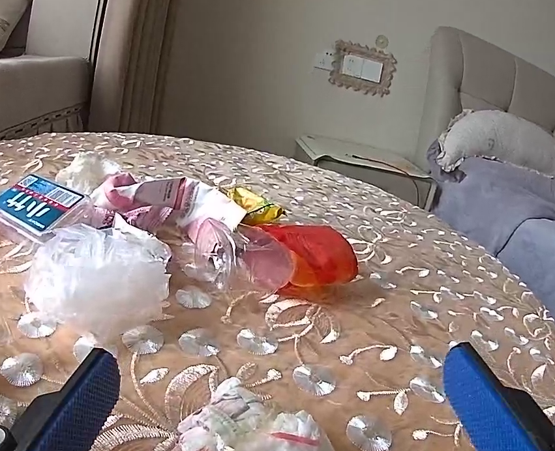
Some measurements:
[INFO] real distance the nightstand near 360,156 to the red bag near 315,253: 1180 millimeters
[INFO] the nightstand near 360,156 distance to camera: 1397 millimeters
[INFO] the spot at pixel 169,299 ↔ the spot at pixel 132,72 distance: 993 millimeters
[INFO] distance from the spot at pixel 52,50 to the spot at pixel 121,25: 282 millimeters
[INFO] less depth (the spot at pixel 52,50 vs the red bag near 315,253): The red bag near 315,253
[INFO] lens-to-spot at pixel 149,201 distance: 334 millimeters
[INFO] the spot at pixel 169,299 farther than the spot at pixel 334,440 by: 82 millimeters
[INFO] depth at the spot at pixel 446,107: 1487 millimeters
